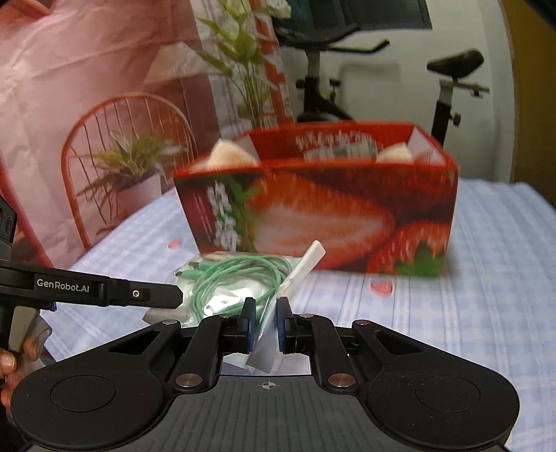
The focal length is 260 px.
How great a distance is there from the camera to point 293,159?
1.478 ft

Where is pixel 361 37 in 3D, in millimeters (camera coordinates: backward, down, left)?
(-923, -1028, -476)

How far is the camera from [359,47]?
37.97 inches

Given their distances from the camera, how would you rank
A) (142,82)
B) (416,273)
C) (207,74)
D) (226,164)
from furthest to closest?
(207,74)
(142,82)
(226,164)
(416,273)

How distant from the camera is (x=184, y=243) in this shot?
0.411 m

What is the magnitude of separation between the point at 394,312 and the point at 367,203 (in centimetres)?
10.5

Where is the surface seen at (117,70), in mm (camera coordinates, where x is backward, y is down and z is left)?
(-484, -452, 392)

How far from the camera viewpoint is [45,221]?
460 millimetres

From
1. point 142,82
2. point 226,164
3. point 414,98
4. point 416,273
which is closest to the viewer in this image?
point 416,273

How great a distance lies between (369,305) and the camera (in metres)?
0.234

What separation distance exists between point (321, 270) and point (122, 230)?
44.8 centimetres

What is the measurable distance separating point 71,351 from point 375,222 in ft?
1.262

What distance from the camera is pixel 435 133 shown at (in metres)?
0.762

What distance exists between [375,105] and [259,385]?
137.5cm

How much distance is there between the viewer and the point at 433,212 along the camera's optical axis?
200 mm

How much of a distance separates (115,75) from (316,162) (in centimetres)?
63.1

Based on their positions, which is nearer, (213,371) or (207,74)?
(213,371)

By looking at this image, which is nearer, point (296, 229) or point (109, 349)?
point (109, 349)

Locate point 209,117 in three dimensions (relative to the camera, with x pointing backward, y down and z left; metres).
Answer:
(-0.753, -0.405, 0.184)

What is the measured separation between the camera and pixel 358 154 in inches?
15.80

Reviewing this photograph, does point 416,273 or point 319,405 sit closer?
point 319,405

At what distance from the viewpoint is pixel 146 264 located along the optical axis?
0.381m

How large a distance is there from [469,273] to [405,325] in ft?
0.375
